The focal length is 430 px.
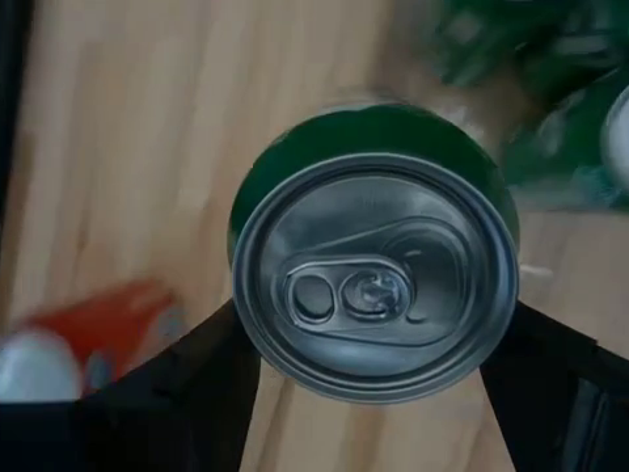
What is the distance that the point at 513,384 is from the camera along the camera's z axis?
0.261 feet

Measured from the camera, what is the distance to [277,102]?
0.303 meters

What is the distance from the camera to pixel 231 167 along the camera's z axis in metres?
0.310

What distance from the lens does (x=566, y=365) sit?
0.066m

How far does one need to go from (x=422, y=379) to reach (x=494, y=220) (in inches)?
1.37

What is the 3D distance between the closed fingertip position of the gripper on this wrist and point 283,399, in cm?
23.8

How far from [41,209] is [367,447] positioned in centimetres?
30.9

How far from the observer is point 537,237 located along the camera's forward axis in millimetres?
293

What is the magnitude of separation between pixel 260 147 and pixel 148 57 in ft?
0.345

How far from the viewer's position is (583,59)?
19.3cm

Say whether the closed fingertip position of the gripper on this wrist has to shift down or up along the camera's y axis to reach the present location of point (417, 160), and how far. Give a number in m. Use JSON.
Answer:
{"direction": "up", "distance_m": 0.033}

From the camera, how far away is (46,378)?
0.690ft

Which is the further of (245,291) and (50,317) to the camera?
(50,317)

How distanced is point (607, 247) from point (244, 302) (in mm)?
299

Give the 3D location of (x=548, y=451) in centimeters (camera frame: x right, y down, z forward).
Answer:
(3.9, 3.6, 7.0)

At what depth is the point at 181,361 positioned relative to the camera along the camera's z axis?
0.230ft

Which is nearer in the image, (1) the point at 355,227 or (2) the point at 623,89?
(1) the point at 355,227

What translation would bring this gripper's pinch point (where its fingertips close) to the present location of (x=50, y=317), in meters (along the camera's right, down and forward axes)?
(-0.158, 0.025, 0.126)

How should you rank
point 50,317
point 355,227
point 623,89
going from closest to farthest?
point 355,227, point 623,89, point 50,317

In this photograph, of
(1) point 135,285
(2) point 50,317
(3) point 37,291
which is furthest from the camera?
(3) point 37,291

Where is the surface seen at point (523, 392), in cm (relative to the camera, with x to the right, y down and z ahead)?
(3.8, 2.9, 7.6)

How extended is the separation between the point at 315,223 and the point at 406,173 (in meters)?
0.018

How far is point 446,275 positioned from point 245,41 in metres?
0.277

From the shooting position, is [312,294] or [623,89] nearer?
[312,294]

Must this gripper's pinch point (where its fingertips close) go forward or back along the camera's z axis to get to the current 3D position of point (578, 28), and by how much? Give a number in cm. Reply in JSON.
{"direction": "forward", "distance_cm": 8.0}

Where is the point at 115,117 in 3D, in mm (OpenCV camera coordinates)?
(-147, -88, 315)

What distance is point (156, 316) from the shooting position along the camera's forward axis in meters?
0.276
